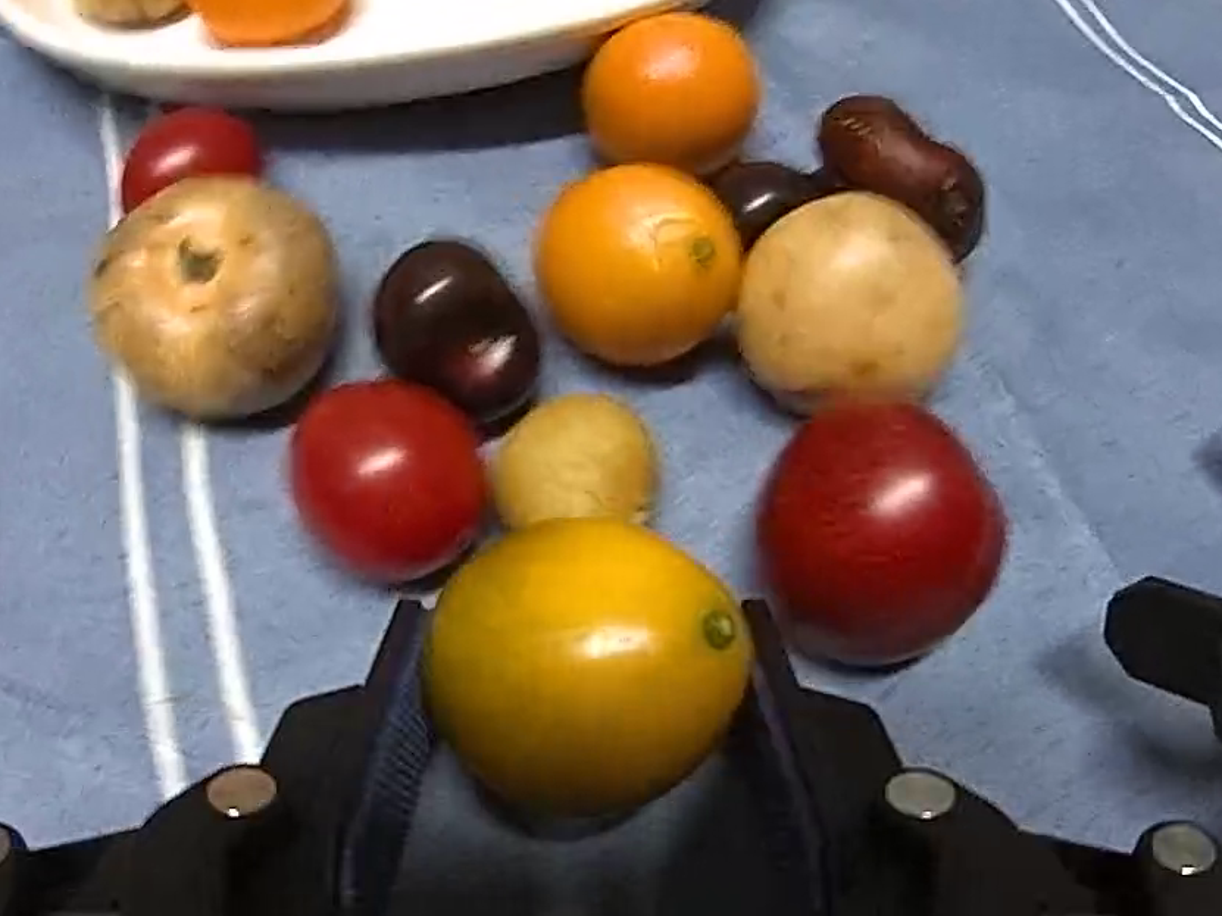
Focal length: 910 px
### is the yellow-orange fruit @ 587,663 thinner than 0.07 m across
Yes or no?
yes

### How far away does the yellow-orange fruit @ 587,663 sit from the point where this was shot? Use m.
0.094

